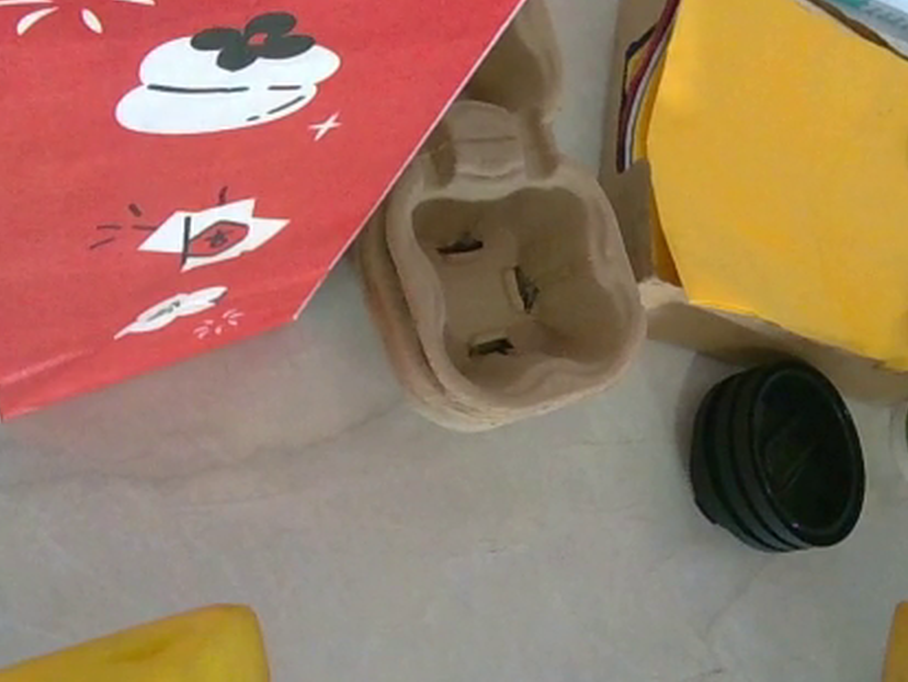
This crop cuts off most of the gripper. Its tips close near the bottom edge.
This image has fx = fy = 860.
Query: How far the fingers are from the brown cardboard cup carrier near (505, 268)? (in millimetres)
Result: 292
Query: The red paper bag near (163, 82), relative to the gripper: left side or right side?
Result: left
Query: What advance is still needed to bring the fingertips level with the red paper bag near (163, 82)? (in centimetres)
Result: 8.3
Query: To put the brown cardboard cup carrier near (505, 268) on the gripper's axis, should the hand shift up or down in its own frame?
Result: down
